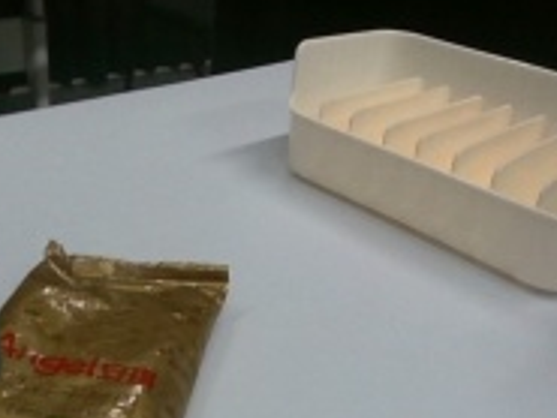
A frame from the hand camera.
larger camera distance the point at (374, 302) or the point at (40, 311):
point at (374, 302)
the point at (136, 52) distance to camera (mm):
2572
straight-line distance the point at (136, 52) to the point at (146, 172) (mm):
2244
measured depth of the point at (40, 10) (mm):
1720
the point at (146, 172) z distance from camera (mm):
457
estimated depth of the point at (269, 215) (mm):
423
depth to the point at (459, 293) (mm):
367
